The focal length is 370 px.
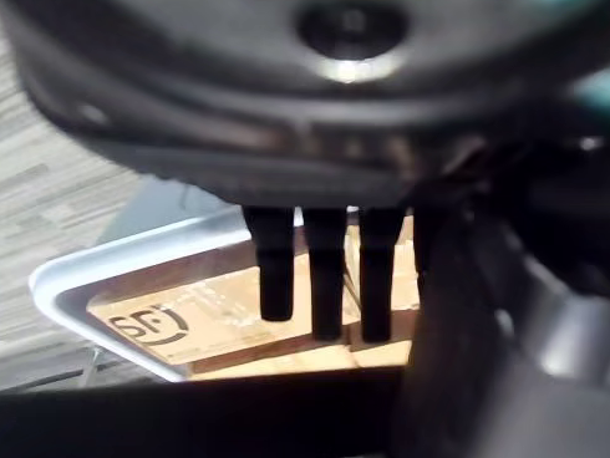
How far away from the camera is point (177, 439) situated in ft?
0.199

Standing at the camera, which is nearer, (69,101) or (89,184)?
(69,101)

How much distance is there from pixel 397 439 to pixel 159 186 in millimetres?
370

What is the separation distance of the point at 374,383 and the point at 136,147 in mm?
54

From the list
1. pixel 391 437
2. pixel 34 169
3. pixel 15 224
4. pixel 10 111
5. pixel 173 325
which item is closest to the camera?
pixel 391 437

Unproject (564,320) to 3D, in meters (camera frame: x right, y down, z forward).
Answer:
(0.028, 0.010, 0.036)

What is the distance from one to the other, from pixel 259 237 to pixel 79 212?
121.6 centimetres

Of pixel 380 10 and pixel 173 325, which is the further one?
pixel 173 325

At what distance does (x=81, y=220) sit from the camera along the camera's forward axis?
119.0 centimetres

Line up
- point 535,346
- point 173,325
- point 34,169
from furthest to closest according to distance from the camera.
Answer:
point 34,169 → point 173,325 → point 535,346

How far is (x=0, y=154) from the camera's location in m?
1.016

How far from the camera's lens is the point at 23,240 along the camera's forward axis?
1278 mm

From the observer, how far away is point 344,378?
0.215ft

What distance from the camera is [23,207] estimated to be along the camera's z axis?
116.0cm

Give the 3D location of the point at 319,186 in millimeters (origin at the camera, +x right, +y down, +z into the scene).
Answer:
(3, -7, 64)

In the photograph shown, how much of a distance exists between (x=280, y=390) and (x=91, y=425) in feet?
0.101

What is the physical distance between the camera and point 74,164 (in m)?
1.027

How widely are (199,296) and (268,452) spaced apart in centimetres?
28.2

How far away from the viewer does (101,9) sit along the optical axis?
0.154 feet

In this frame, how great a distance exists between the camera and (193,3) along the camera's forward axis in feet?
0.150

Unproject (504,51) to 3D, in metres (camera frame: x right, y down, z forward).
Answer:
(0.024, -0.021, 0.044)

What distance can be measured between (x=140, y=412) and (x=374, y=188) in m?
0.054
